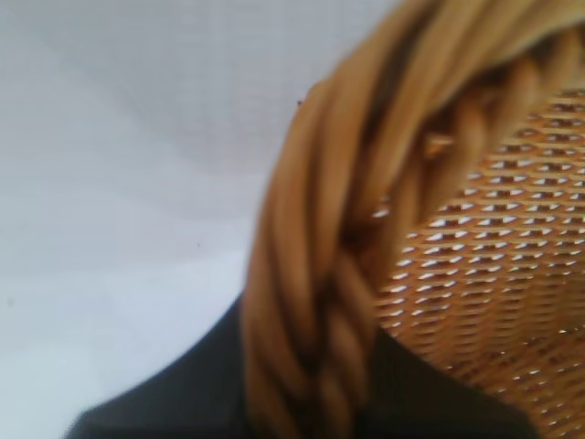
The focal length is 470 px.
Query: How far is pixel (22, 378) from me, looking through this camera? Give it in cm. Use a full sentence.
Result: The distance between the lens and pixel (22, 378) is 22.9 centimeters.
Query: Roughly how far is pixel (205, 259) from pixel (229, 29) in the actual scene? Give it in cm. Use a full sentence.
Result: The Euclidean distance from pixel (205, 259) to pixel (229, 29) measures 11.2 centimeters.
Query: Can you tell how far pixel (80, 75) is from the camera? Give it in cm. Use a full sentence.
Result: Pixel (80, 75) appears at a camera distance of 19.0 centimeters.
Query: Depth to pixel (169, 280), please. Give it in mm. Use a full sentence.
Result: The camera sees pixel (169, 280) at a depth of 239 millimeters.
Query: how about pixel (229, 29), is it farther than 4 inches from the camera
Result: Yep.
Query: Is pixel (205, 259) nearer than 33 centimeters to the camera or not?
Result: Yep.
